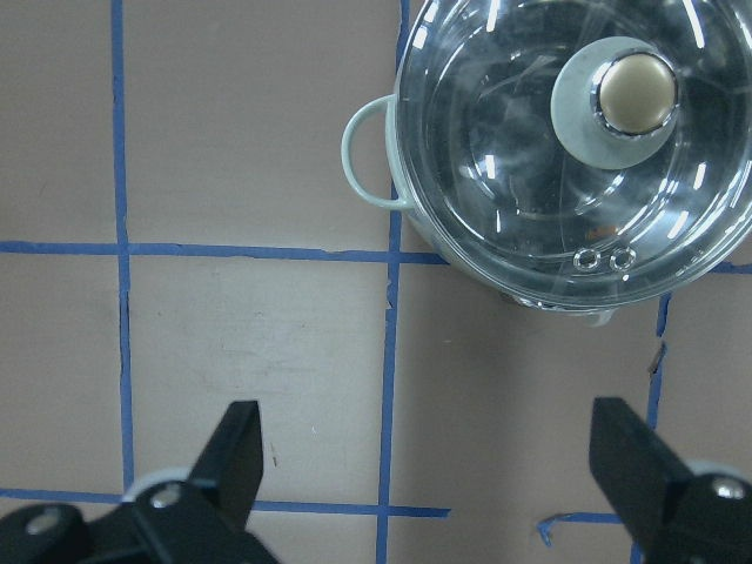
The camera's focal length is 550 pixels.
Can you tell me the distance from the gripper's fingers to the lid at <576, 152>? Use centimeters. Close to 20.0 centimeters.
